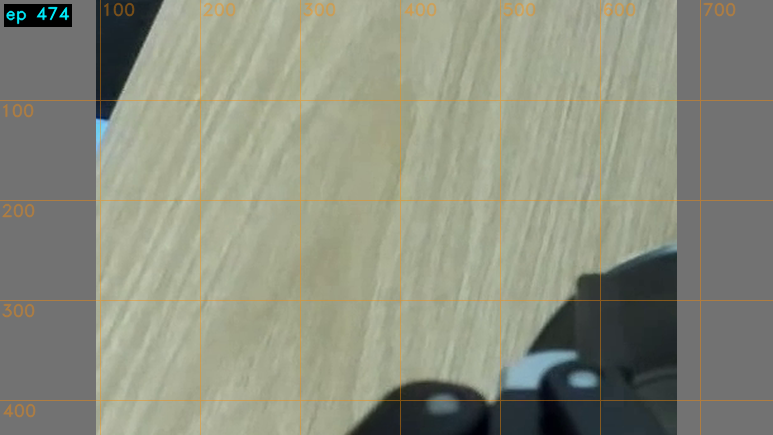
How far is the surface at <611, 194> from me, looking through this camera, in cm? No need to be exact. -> 30 cm
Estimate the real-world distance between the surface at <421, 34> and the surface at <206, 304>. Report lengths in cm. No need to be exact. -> 12 cm
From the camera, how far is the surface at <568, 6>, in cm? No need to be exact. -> 33 cm
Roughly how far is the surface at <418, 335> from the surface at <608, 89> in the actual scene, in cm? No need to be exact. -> 11 cm
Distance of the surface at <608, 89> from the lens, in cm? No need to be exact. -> 31 cm
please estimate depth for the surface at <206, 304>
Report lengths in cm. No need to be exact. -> 31 cm
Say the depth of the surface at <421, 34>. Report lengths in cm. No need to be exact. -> 33 cm
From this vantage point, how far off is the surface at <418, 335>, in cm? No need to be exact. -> 29 cm
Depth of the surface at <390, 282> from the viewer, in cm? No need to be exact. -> 30 cm
